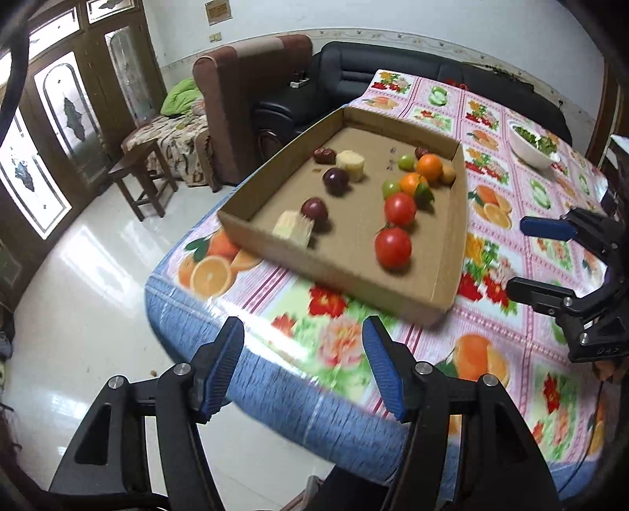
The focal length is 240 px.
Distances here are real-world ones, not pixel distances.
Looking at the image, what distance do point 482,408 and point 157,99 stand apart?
3.57 m

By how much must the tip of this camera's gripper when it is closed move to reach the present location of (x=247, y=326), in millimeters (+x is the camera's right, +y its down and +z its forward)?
(-43, 19, 50)

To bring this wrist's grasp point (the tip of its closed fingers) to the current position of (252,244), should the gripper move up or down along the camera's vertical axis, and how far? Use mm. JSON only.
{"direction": "up", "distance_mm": 46}

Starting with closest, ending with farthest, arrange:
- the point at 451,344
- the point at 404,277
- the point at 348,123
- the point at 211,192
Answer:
the point at 451,344, the point at 404,277, the point at 348,123, the point at 211,192

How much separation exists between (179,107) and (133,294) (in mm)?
1783

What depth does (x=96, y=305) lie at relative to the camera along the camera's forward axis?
3.689 feet

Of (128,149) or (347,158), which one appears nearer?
(347,158)

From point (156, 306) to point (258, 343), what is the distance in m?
0.11

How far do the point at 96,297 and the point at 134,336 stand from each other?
535mm

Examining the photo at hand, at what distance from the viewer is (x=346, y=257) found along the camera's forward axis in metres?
0.21

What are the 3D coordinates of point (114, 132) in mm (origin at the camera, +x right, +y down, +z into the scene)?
(-2193, -1460, 1901)

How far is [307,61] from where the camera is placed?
136.9cm

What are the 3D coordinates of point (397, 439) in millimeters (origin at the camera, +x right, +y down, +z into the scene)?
(64, 123, 120)

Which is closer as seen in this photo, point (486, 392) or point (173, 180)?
point (486, 392)

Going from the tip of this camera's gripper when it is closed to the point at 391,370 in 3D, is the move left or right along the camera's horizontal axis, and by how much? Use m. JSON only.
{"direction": "right", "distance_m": 0.032}

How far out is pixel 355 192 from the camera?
263mm

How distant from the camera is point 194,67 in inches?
35.18

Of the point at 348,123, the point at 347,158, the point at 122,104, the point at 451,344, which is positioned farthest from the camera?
the point at 122,104

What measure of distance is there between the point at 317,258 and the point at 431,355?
0.12 m

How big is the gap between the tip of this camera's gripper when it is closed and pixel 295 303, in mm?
60

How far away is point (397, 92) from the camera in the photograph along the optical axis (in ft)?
1.52

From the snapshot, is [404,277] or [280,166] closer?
[404,277]

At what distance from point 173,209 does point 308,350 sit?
174.0 cm

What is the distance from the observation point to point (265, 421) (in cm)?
14.7

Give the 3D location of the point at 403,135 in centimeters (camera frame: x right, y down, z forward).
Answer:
(16.3, -19.8, 33.1)

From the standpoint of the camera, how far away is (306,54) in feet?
4.35

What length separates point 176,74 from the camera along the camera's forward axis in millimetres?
2032
